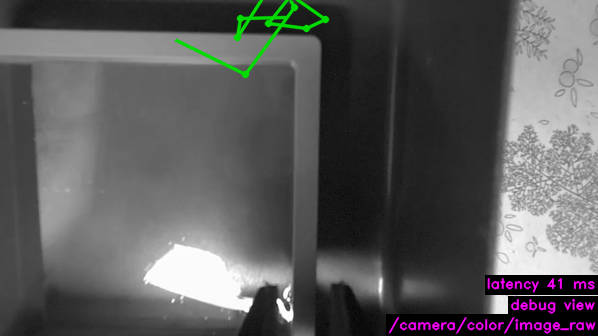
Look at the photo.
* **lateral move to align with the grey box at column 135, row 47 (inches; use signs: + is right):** -1.7
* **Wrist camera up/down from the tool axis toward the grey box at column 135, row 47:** up
